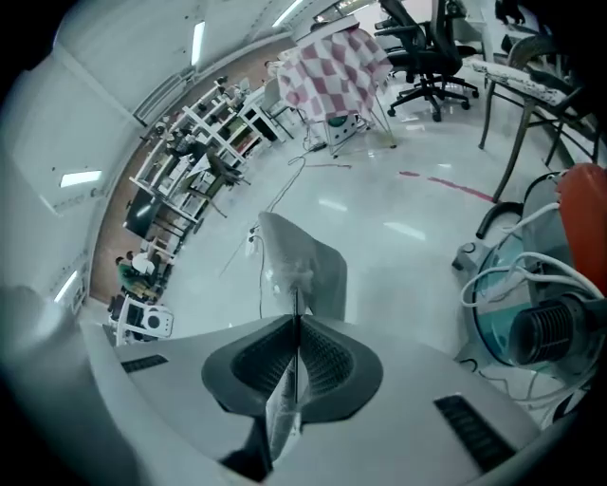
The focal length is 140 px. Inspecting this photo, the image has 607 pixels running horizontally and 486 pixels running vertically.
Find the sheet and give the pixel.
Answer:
[302,265]

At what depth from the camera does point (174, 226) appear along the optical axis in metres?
3.088

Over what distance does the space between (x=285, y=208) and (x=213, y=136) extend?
332.7 centimetres

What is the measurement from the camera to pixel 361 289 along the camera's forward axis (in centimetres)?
46.5

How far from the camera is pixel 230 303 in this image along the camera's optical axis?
84.9 cm

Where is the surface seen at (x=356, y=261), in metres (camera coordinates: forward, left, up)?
(0.525, -0.212, -0.064)

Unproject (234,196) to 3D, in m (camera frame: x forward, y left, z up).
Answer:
(1.919, 0.956, 0.708)

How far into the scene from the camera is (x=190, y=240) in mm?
2674

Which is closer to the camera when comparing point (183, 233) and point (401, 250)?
point (401, 250)

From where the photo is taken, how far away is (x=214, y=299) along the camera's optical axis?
0.988 meters

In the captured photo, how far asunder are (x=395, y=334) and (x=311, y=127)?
1.415 m

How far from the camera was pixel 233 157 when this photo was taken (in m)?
3.078

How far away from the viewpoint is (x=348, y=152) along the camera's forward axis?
0.864 meters

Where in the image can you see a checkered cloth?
(331, 72)

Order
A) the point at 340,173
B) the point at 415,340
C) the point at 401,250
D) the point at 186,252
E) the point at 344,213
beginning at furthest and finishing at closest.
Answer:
the point at 186,252 > the point at 340,173 > the point at 344,213 > the point at 401,250 > the point at 415,340

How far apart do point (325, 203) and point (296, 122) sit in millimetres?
2500

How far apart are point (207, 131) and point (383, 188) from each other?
386.6cm

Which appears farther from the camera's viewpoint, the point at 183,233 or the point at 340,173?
the point at 183,233

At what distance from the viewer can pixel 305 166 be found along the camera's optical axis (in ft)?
3.596
